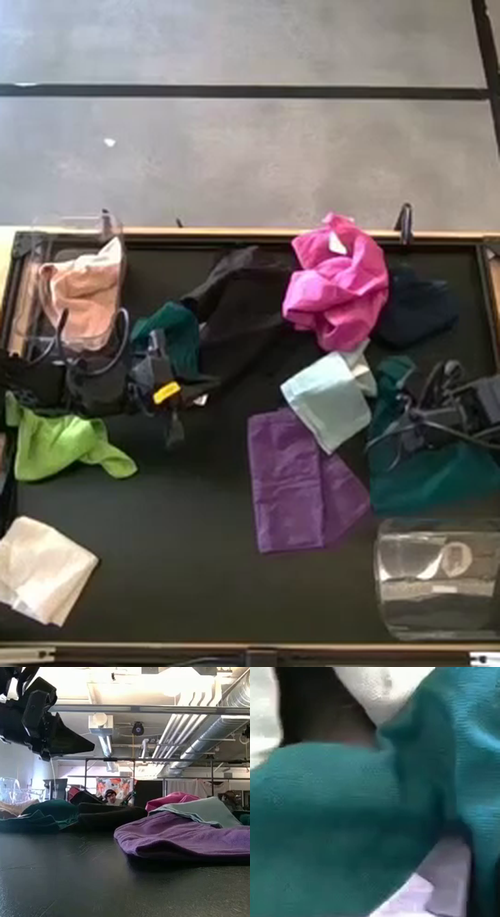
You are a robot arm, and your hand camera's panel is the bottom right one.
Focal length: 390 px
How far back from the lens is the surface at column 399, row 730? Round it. about 10 cm
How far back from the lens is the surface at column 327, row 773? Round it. about 11 cm
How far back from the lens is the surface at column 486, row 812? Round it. about 8 cm
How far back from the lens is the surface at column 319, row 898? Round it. about 11 cm
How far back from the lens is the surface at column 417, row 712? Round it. about 10 cm
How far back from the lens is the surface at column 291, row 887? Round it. about 11 cm
